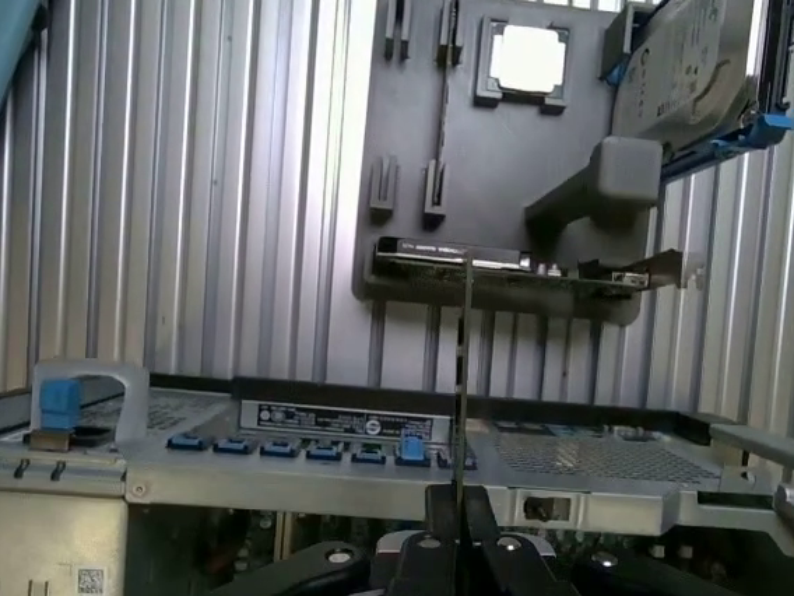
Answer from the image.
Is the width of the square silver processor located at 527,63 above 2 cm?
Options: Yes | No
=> Yes
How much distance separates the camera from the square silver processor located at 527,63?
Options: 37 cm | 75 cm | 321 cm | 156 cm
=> 37 cm
